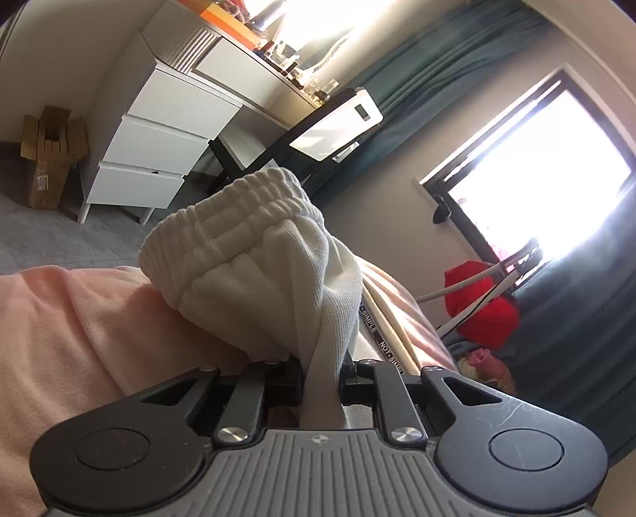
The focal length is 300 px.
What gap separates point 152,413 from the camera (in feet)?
0.198

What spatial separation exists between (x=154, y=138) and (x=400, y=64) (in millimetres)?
1445

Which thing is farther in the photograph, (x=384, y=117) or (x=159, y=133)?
(x=384, y=117)

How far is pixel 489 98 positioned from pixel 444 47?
399 mm

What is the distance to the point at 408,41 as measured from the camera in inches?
51.51

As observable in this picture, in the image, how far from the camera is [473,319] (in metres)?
1.124

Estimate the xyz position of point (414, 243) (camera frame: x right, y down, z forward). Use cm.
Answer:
(51.0, -17.1, 158.4)

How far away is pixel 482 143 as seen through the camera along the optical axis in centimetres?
146.0

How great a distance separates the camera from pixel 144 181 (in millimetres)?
826

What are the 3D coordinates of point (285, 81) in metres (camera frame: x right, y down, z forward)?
(-0.128, -0.654, 0.841)

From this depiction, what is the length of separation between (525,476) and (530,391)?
172.1cm

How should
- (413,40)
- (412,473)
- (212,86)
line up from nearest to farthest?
(412,473) → (212,86) → (413,40)

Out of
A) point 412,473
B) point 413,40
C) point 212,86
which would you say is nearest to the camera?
point 412,473

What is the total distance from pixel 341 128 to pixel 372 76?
779 millimetres

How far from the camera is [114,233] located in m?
0.855

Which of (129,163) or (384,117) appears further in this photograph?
(384,117)

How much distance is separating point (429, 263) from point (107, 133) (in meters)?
1.572

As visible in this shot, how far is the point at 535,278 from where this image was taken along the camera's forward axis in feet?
4.057

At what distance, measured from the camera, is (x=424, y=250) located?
1.562 metres

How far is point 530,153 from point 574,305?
0.901m

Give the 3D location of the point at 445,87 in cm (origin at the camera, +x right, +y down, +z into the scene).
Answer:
(70.1, -107.0, 133.3)

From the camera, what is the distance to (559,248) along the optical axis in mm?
1247

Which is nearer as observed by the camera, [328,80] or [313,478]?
[313,478]
